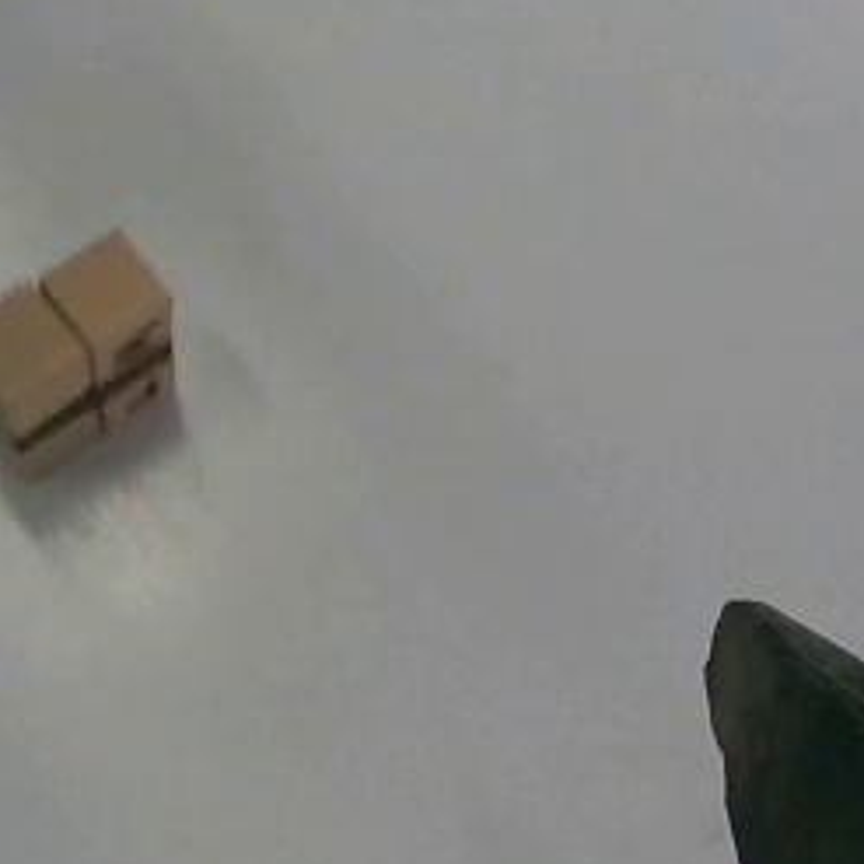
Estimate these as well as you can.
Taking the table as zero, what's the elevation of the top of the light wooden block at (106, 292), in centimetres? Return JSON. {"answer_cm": 7.5}
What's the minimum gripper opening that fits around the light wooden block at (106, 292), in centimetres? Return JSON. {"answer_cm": 2.8}
